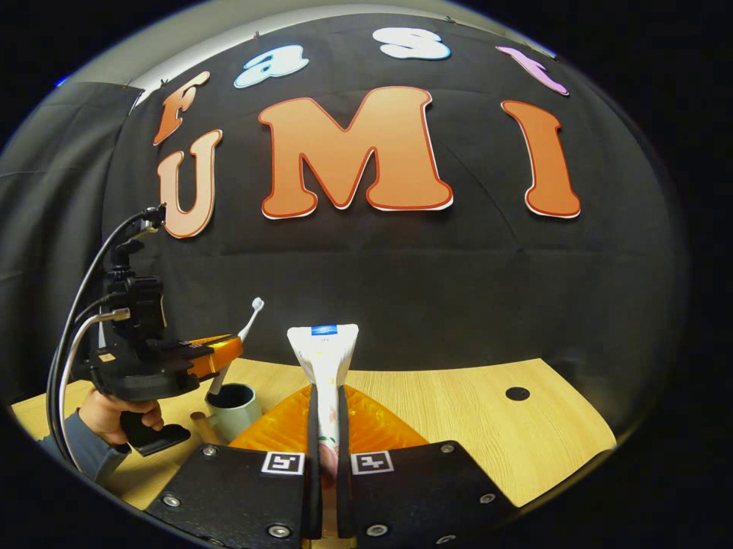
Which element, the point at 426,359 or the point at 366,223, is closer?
the point at 366,223

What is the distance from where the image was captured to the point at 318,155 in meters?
0.389

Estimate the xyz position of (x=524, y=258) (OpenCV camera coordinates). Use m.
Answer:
(0.287, -0.034, 0.373)

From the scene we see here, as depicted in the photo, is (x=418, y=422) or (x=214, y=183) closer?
(x=418, y=422)

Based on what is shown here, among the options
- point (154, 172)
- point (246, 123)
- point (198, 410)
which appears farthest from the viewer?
point (154, 172)

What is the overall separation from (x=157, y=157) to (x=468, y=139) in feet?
2.760

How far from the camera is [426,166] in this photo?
1.193ft

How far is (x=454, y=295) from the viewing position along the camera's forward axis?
16.34 inches

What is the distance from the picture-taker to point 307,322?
0.475 m

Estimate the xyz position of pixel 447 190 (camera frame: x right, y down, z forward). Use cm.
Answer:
(13.8, -15.6, 36.7)

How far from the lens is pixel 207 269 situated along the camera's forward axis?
0.491m

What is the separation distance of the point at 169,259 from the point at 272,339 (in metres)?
0.398

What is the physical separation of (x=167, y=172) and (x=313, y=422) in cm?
77.4

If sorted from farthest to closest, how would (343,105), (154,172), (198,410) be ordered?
(154,172) → (343,105) → (198,410)

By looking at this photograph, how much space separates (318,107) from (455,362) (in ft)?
2.099

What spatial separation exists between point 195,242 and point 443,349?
62.0 centimetres

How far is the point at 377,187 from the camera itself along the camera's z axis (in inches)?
15.22

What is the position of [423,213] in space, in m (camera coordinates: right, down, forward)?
(0.096, -0.112, 0.387)

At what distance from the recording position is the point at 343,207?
1.330 ft

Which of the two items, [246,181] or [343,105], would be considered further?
[246,181]

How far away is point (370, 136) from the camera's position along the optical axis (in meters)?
0.367

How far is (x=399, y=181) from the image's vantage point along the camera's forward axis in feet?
1.239

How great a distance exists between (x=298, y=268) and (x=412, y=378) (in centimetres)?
33.6
